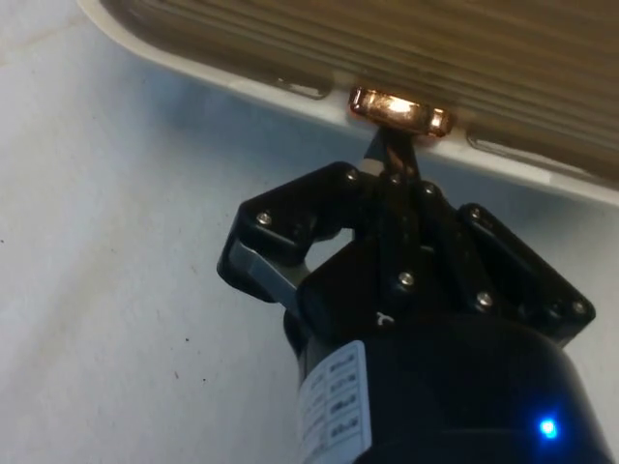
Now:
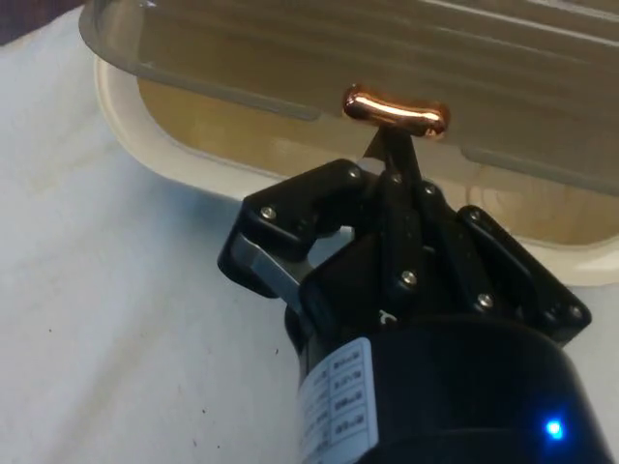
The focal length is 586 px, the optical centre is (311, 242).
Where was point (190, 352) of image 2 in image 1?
[171, 272]
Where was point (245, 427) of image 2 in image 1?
[234, 360]
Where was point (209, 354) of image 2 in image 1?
[194, 275]
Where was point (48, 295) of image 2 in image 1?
[1, 199]
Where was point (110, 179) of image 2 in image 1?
[75, 60]
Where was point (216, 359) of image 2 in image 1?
[202, 281]
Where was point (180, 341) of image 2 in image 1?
[160, 259]
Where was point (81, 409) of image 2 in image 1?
[42, 334]
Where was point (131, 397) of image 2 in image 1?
[101, 322]
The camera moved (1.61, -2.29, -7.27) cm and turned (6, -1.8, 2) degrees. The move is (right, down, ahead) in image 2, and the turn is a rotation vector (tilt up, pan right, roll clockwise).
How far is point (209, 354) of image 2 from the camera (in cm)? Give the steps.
Same point in image 1: (194, 275)
Lens distortion: small
Corrected for the turn = (194, 275) rotated by (-6, 1.8, -2) degrees = (214, 341)
Parallax in y = 341 − 354 = -13 px
Pixels from centre = 341 − 242 = 99 px
Depth = (focal length × move down − pixels from centre × move ahead) / parallax = (586 × (-2.29) − 99 × (-7.27)) / (-13) = (-1341.94 − (-719.73)) / (-13) = -622.21 / (-13) = 47.9 cm
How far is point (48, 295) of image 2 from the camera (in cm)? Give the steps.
Same point in image 1: (1, 199)
Lens distortion: small
Corrected for the turn = (1, 199) rotated by (-6, 1.8, -2) degrees = (24, 271)
Parallax in x = 24 − 48 = -24 px
Pixels from centre = 24 − 311 = -287 px
Depth = (focal length × move right − pixels from centre × move ahead) / parallax = (586 × 1.61 − (-287) × (-7.27)) / (-24) = (943.46 − 2086.49) / (-24) = -1143.03 / (-24) = 47.6 cm
